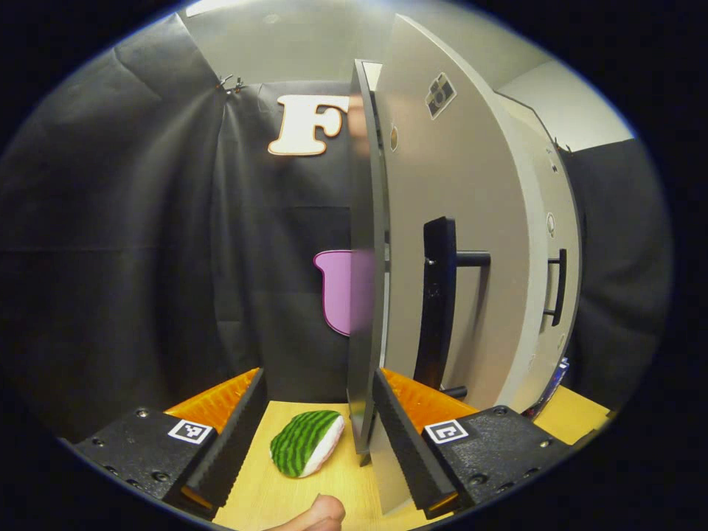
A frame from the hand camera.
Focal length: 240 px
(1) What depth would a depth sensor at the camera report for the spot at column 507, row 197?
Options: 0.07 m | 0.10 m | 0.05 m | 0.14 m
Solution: 0.10 m
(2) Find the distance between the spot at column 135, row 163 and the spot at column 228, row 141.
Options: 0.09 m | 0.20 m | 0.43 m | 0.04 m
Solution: 0.43 m
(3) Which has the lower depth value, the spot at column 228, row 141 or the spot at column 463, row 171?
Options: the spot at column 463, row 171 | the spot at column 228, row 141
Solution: the spot at column 463, row 171
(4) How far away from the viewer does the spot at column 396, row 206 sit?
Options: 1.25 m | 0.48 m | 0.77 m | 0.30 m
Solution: 0.30 m
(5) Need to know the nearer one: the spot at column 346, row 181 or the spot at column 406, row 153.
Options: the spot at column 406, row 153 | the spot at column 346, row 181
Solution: the spot at column 406, row 153
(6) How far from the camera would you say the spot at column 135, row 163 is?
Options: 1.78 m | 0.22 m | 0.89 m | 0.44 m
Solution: 0.22 m
